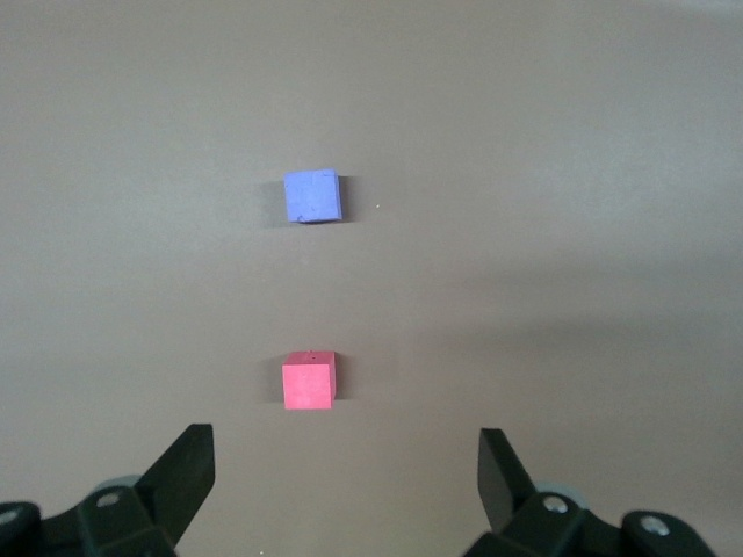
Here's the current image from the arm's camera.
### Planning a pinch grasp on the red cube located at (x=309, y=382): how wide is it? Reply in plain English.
Approximately 0.067 m.

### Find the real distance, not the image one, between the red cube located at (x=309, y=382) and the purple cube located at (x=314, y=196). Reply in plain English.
It's about 0.231 m.

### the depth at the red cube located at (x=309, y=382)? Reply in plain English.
The depth is 0.568 m.

